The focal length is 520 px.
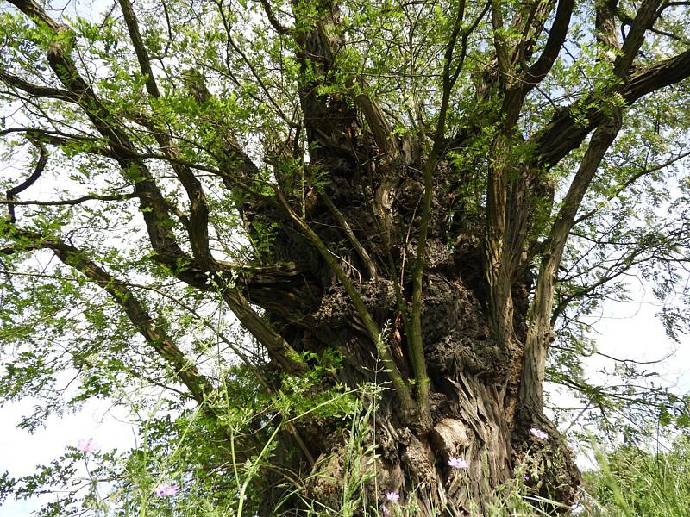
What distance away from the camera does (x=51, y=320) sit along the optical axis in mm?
5090

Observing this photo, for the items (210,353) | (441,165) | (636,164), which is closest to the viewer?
(210,353)

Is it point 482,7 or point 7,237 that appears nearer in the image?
point 7,237

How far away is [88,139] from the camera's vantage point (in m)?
4.24

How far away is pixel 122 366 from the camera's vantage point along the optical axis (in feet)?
14.4

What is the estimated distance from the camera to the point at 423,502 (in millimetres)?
4254

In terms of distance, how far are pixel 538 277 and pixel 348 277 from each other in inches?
81.2

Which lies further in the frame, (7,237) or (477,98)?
(477,98)

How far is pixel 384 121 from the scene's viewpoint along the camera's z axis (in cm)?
550

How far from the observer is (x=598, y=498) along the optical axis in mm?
2898

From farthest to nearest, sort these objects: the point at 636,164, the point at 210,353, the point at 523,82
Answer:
the point at 636,164, the point at 523,82, the point at 210,353

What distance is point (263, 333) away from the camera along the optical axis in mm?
5059

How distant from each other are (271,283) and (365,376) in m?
1.44

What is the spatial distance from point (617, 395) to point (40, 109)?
7576mm

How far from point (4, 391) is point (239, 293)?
2.95 metres

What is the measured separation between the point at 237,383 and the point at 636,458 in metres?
4.63

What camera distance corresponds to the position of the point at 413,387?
4.83 meters

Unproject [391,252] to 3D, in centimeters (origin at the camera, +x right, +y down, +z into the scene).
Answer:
(47, -7, 530)

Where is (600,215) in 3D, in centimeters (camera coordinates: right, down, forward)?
(387, -65, 789)

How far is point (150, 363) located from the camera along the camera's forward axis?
5.64 meters

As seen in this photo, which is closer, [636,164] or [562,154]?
[562,154]

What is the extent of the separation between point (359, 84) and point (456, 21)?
1207 mm

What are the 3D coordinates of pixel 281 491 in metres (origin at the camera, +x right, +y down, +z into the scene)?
(-0.65, 2.38, 5.33)
